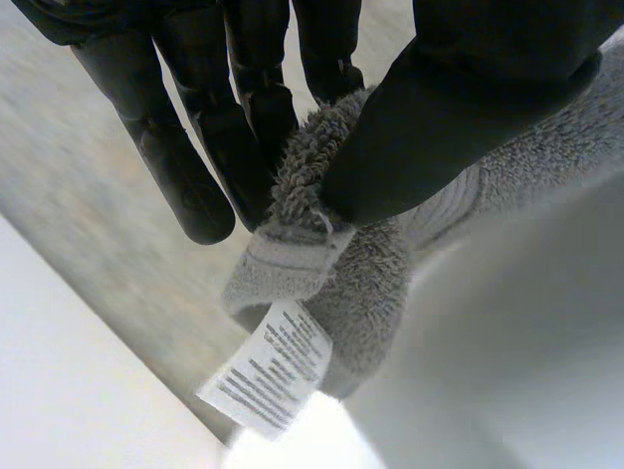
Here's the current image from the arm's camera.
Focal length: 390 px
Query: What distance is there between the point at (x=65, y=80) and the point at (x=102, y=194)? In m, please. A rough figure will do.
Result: 0.16 m
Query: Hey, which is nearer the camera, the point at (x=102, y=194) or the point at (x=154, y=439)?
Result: the point at (x=154, y=439)
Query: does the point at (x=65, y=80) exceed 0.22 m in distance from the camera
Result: yes
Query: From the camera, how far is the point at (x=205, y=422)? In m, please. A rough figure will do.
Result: 0.58 m
